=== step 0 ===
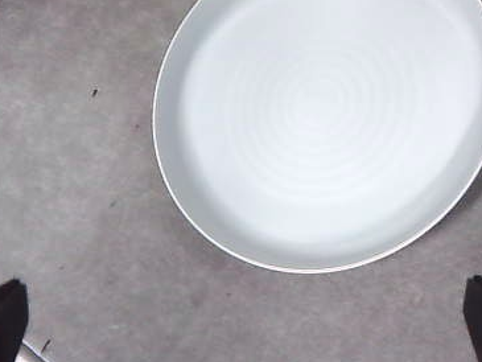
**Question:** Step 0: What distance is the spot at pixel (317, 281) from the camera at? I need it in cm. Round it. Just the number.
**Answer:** 30

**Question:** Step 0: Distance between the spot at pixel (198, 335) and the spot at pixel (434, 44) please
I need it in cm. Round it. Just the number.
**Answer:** 20

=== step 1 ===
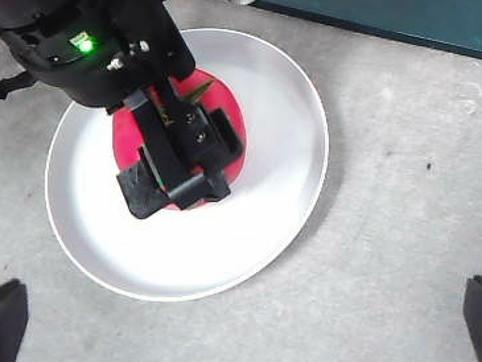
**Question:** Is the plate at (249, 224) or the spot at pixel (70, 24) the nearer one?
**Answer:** spot at pixel (70, 24)

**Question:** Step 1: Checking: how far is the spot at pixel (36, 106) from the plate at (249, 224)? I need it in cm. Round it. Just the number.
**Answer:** 19

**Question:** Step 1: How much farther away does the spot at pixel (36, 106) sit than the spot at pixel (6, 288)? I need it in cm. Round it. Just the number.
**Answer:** 32

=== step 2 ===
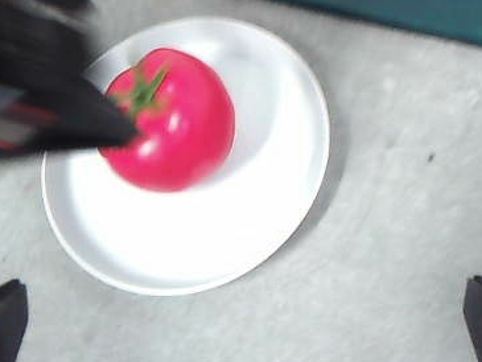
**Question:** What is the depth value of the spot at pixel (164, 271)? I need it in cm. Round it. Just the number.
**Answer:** 35

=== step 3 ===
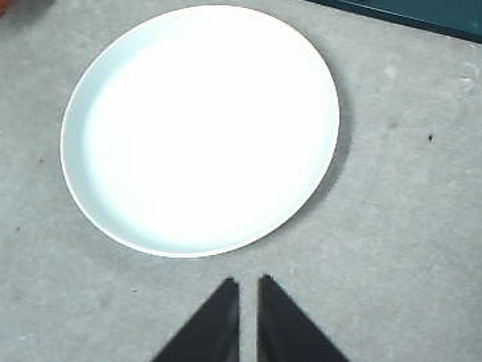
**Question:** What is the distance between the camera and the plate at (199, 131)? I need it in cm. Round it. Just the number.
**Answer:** 40

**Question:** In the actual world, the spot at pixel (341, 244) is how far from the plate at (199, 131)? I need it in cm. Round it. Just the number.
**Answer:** 12

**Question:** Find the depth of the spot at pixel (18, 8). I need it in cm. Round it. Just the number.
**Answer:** 48

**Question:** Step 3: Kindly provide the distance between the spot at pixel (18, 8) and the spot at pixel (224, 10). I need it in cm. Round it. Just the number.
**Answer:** 18

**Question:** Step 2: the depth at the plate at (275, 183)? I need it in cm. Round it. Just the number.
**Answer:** 36

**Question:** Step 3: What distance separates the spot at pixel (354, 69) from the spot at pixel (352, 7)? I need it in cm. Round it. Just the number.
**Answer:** 5

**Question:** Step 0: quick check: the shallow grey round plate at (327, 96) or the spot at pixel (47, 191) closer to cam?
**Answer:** shallow grey round plate at (327, 96)

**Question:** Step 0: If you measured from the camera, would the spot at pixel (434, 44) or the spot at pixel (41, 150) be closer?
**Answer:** spot at pixel (434, 44)

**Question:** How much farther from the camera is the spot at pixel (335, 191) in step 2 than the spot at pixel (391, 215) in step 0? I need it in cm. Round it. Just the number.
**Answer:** 6

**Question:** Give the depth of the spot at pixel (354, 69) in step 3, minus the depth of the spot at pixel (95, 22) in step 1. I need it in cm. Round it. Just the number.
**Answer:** 17

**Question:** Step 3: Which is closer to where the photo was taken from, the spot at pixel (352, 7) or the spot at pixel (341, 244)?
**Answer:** spot at pixel (341, 244)

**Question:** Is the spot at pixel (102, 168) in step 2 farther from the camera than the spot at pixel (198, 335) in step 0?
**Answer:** yes

